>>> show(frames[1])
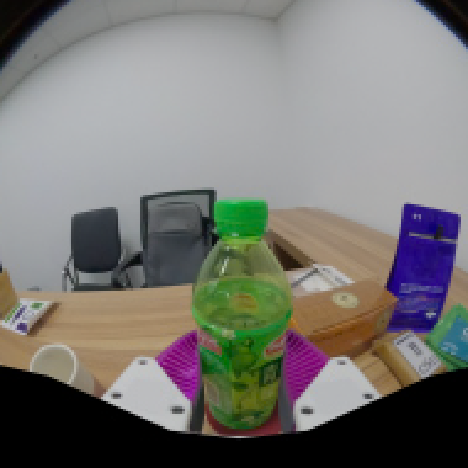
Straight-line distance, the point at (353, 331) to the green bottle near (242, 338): 0.17 meters.
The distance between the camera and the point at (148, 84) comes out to 1.17 meters.
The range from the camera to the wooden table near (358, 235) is 0.71 meters.
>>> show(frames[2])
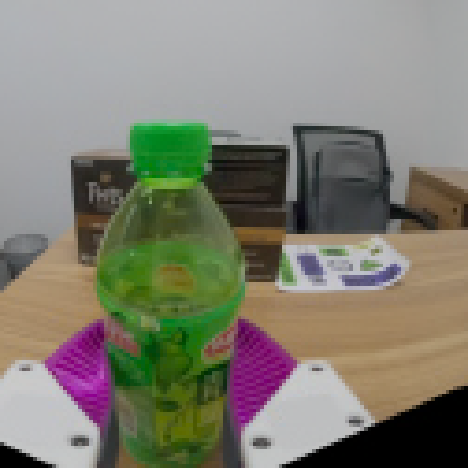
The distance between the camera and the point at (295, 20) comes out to 1.33 meters.
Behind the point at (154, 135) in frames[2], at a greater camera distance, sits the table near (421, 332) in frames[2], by 0.21 meters.
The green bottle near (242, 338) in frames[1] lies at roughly 0.08 meters from the camera.
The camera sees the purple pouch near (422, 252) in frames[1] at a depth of 0.21 meters.
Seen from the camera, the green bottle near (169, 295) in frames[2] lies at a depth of 0.09 meters.
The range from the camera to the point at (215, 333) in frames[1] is 0.09 meters.
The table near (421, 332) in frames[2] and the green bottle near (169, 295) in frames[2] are 0.33 meters apart.
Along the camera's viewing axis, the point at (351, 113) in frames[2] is 1.53 meters out.
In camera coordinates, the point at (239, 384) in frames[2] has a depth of 0.10 meters.
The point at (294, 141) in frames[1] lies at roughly 1.42 meters from the camera.
